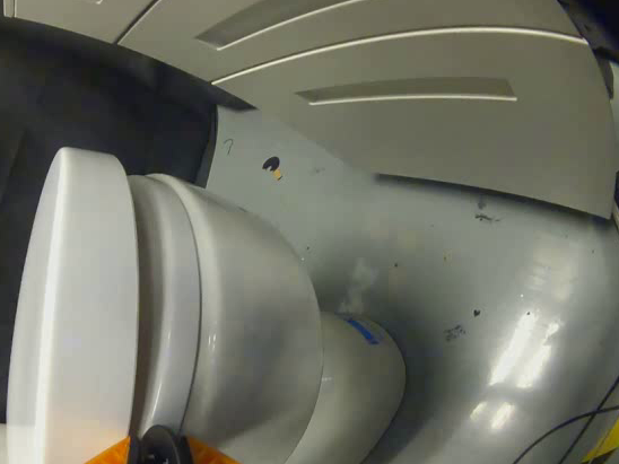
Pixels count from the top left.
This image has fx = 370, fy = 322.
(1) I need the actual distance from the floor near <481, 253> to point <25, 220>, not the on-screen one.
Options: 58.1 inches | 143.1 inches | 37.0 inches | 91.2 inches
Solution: 37.0 inches
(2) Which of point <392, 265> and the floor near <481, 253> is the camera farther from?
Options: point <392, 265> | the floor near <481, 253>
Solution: point <392, 265>
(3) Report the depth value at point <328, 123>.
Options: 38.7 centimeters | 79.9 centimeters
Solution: 38.7 centimeters
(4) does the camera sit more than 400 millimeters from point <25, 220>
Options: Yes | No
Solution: Yes
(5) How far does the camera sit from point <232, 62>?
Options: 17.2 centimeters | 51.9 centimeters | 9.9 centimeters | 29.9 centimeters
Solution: 29.9 centimeters
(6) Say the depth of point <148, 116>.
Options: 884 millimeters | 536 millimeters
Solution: 884 millimeters
